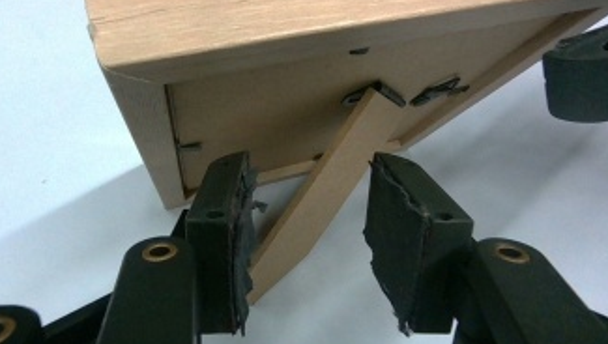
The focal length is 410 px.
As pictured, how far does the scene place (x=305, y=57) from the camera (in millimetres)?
72

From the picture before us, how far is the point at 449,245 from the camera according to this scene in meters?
0.06

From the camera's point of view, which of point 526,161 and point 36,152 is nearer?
point 36,152

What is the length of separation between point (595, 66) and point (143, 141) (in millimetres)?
98

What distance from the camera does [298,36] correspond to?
7.0 centimetres

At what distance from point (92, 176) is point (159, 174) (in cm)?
8.2

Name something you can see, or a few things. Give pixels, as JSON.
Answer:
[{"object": "thin wooden prop strut", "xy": [317, 206]}]

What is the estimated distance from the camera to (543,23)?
0.12 metres

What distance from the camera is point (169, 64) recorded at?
6.1cm

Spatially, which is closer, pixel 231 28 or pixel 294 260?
pixel 231 28

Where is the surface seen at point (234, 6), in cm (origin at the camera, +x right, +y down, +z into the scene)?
(-1.1, -2.7, 6.4)

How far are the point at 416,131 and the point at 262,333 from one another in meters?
0.11

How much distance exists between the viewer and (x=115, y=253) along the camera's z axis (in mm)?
156

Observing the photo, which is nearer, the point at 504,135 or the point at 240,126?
the point at 240,126

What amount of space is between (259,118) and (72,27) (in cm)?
19.6

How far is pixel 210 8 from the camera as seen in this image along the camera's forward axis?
6.3 cm

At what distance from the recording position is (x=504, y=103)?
237mm

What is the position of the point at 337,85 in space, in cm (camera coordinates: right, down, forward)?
(0.8, -2.2, 10.4)
